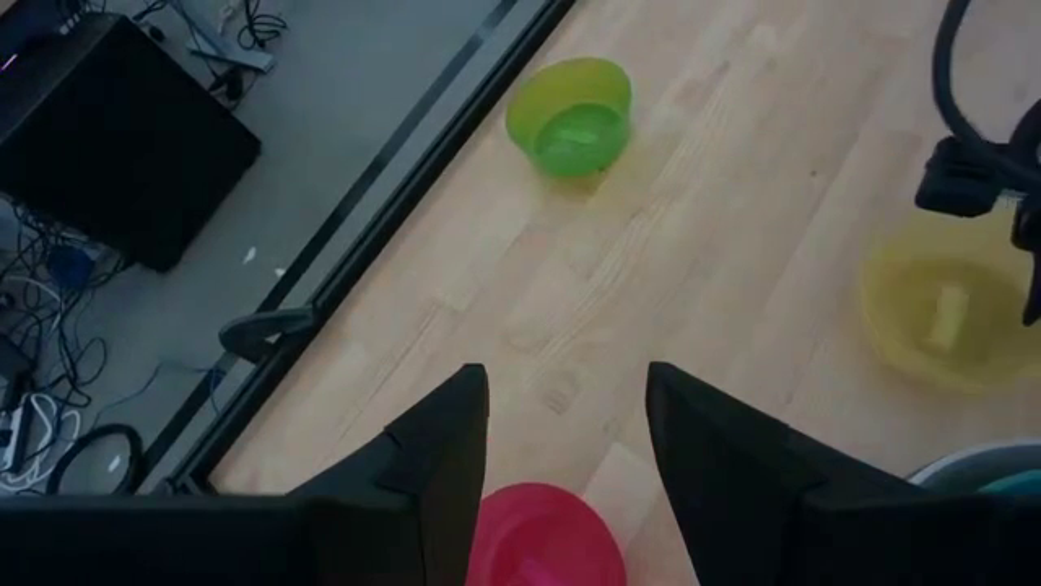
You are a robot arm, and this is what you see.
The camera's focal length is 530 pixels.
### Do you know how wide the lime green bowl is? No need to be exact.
It measures about 117 mm.

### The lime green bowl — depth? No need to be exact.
Approximately 532 mm.

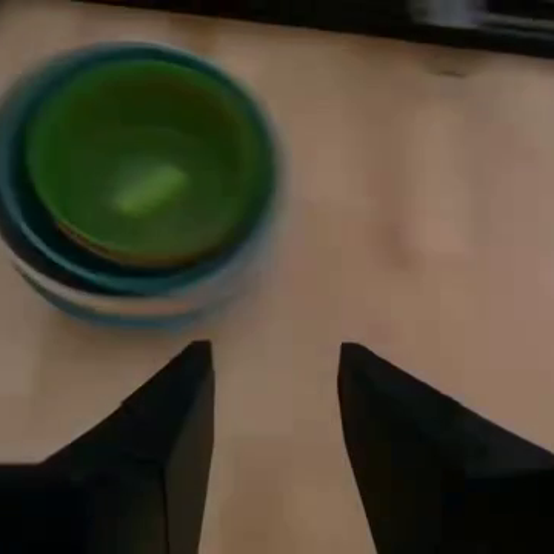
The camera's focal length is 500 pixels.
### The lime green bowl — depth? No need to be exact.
Approximately 288 mm.

